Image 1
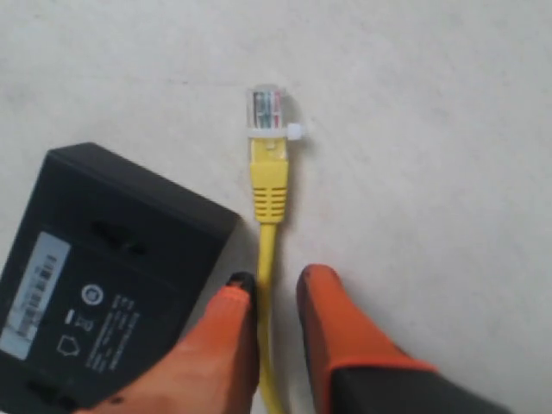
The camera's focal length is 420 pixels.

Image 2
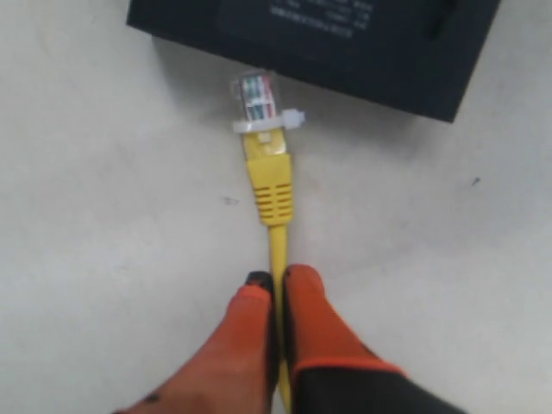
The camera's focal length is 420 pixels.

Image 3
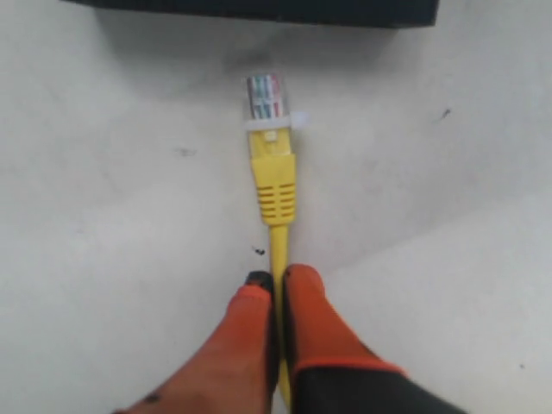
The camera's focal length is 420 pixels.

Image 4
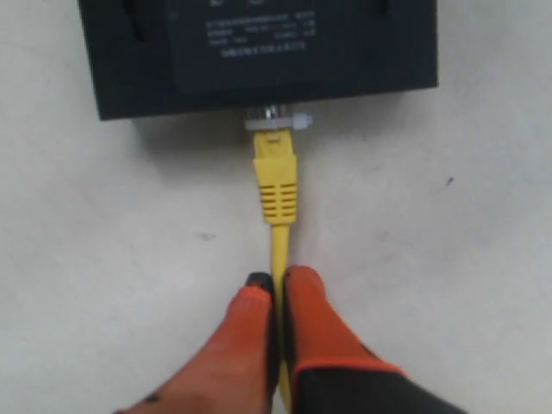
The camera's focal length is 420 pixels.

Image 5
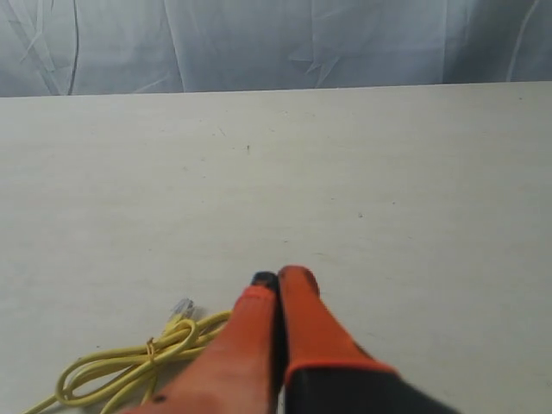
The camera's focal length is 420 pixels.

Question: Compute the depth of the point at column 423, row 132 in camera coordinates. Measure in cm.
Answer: 55.8

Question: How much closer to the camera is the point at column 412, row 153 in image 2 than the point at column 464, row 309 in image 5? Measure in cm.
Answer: 19.0

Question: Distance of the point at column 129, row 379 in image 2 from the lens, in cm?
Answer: 15.7

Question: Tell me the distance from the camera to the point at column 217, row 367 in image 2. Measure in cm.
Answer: 7.2

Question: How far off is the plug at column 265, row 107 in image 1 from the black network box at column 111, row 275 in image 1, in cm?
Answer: 6.2

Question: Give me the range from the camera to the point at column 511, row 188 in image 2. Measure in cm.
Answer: 14.4

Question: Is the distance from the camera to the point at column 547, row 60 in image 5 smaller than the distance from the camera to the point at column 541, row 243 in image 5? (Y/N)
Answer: N.

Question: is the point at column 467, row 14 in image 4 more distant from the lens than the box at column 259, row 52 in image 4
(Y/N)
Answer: Y.

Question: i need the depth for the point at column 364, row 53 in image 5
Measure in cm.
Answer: 72.3

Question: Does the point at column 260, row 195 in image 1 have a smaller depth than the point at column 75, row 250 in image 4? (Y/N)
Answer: Y.

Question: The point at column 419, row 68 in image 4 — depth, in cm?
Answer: 10.7

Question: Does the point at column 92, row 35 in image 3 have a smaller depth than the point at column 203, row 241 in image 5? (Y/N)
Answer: Y.

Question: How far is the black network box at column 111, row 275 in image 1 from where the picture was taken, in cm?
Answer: 11.7

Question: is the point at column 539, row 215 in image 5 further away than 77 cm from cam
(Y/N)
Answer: N.

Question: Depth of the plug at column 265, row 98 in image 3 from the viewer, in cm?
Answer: 11.0

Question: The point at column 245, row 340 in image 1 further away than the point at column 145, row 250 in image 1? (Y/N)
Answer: N.

